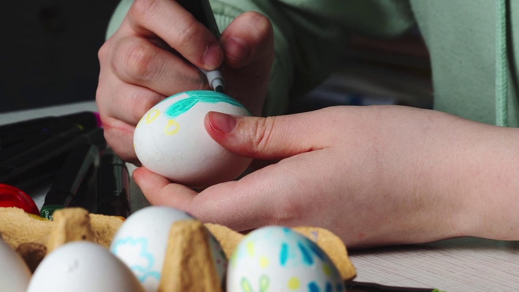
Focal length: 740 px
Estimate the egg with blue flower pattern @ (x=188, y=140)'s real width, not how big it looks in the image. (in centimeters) 4 cm
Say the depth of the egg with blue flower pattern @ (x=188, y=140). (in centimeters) 34 cm
